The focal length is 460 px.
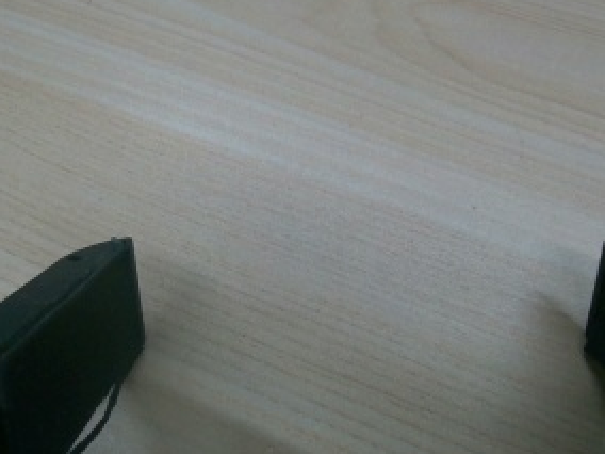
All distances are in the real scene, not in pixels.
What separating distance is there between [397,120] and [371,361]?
64 millimetres

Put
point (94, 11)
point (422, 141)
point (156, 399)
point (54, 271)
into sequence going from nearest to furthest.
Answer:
point (54, 271) < point (156, 399) < point (422, 141) < point (94, 11)

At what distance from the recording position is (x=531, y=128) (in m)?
0.121

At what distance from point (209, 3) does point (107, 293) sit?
0.109 meters

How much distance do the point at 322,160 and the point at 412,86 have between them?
3.6 centimetres

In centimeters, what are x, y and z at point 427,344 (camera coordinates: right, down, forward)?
(2.6, 2.5, 9.7)

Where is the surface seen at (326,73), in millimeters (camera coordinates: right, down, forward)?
(7, -44, 132)

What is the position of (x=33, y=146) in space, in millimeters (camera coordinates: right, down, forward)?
(-70, -21, 124)

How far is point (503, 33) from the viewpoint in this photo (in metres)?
0.137

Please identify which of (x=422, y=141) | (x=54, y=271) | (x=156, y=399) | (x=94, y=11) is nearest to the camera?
(x=54, y=271)

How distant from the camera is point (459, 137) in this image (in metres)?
0.120

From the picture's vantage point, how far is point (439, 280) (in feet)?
0.338

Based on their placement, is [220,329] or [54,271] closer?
[54,271]

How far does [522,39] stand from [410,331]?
98 mm

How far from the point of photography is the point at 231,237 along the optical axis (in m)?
0.110

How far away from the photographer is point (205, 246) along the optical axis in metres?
0.109

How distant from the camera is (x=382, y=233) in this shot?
109 mm

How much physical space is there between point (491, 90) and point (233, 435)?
10.9 cm

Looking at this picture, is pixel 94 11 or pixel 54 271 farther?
pixel 94 11

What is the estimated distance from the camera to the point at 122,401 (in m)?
0.094

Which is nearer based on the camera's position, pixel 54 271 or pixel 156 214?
pixel 54 271

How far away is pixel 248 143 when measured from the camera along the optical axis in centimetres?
12.1

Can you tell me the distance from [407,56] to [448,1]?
2.9 centimetres
